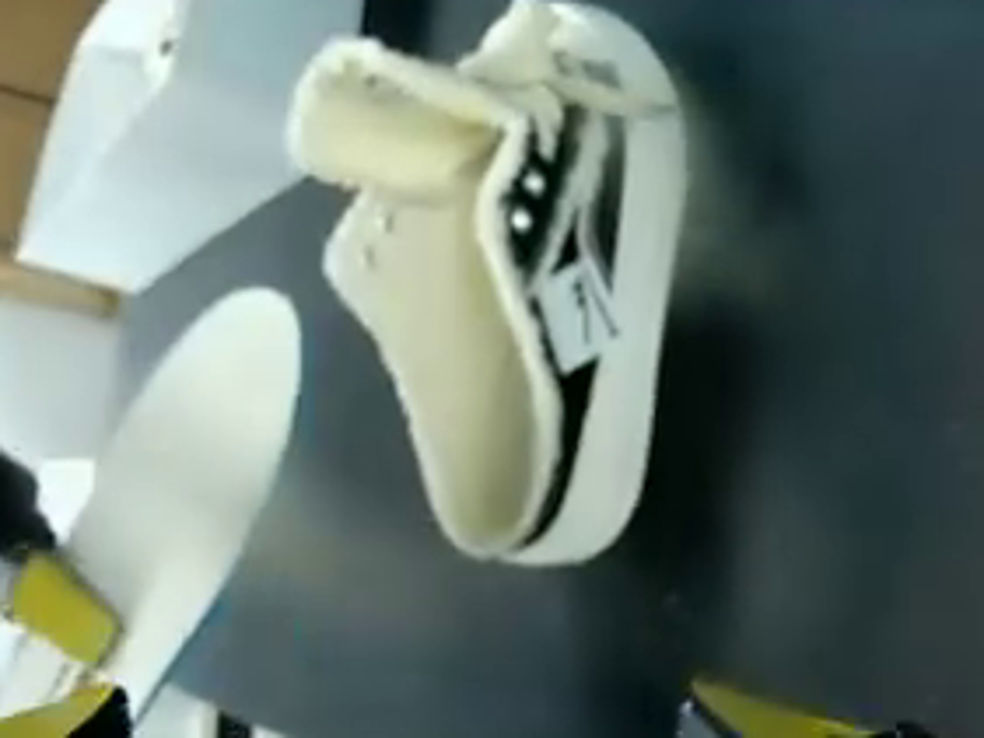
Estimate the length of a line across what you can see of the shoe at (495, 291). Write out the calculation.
Physical span: about 12.6 cm
Endpoints: (363, 324), (673, 248)
Apparent span = sqrt((673 - 363)^2 + (324 - 248)^2) = 319 px
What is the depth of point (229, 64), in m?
0.43
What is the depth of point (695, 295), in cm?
27.8
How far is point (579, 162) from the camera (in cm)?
25.7
